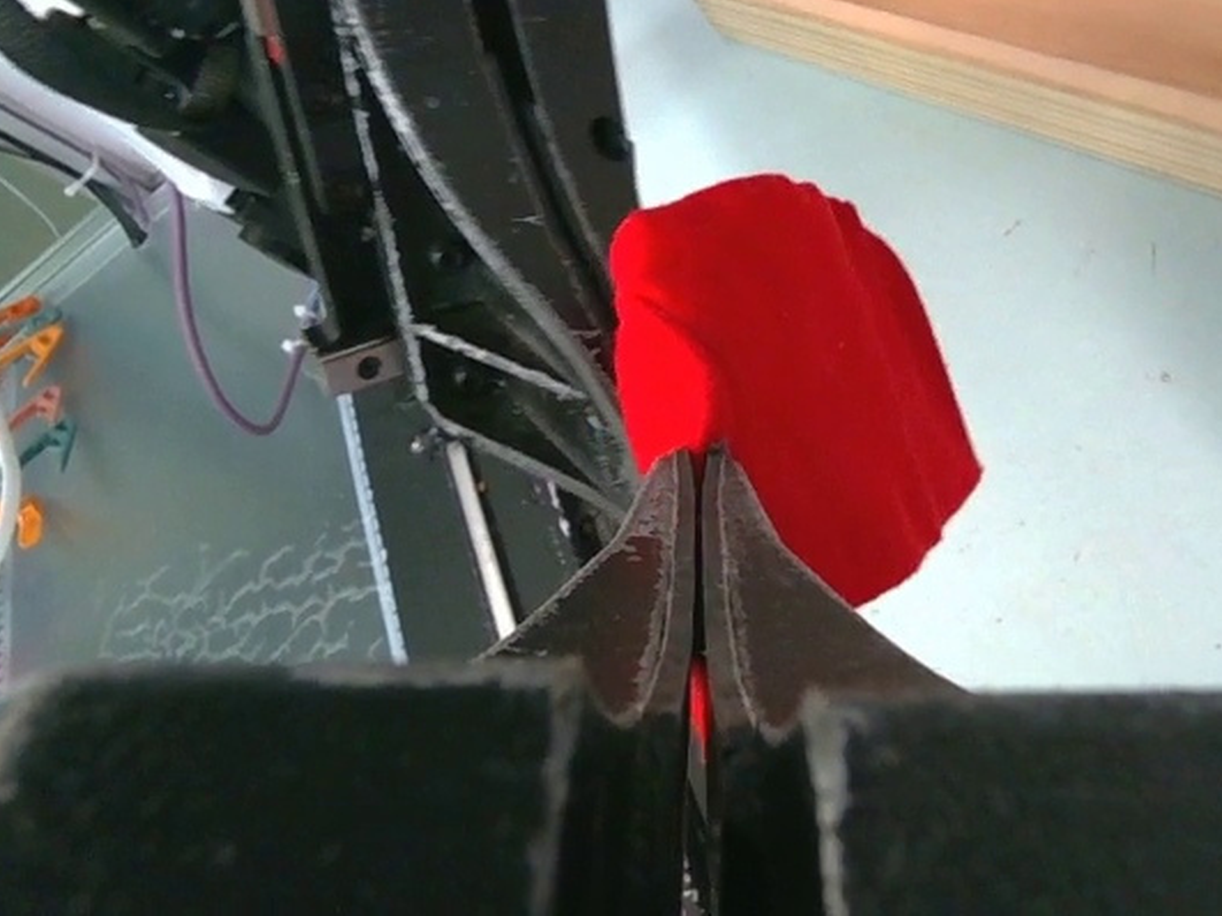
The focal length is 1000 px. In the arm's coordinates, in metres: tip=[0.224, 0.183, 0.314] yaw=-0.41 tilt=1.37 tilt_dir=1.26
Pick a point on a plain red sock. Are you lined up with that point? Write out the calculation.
Plain red sock: at (778, 364)
Spot straight below the gripper: (1044, 704)
Gap right in the picture ~ 0.010 m, after correcting for the viewing angle (in raw pixels, the point is left of the landing spot)
Gap up in the picture ~ 0.020 m
Picture right, in the arm's axes = (cos(yaw), sin(yaw)) = (cos(-0.41), sin(-0.41)) = (0.917, -0.399)
Picture up, in the arm's axes = (-sin(yaw), cos(yaw)) = (0.399, 0.917)
Move = gap right * picture right + gap up * picture up = 0.010 * (0.917, -0.399) + 0.020 * (0.399, 0.917) = (0.017, 0.014) m
New position = tip + move = (0.224, 0.183) + (0.017, 0.014) = (0.241, 0.197) m
Distance to move = sqrt(0.017**2 + 0.014**2) = 0.022 m
Lined up (within 0.02 m)? 0.022 >= 0.02, so no
